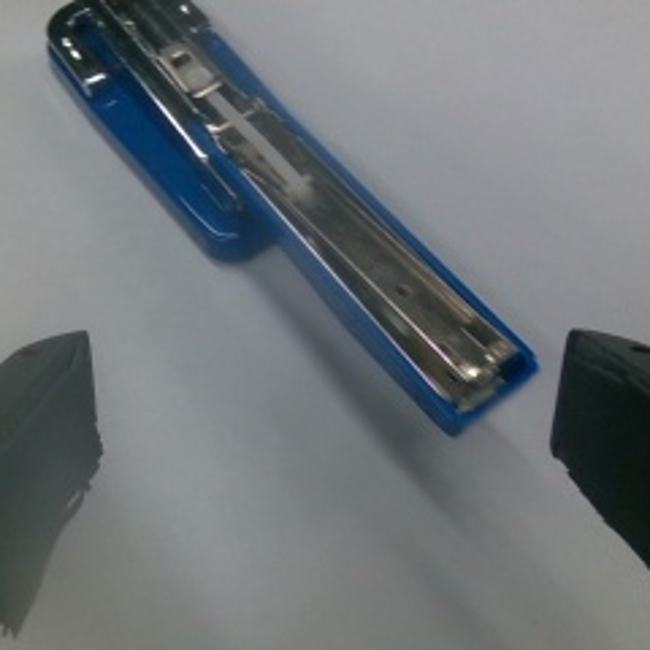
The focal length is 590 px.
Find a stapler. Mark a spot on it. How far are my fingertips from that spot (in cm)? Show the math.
Where the fingertips would meet: at (316, 358), depth ≈ 11.2 cm
Stapler: at (293, 204), depth ≈ 15.2 cm
Forward = object depth − fingertip depth = 15.2 − 11.2 = 4.0 cm
Right of the fingertips ≈ -0.3 cm
Down from the fingertips ≈ -3.7 cm
Straight-line distance = √(forward² + right² + down²) = √(4.0² + (-0.3)² + (-3.7)²) = 5.5 cm
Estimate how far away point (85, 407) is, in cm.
9.3
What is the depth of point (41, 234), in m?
0.196
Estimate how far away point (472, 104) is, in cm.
20.4
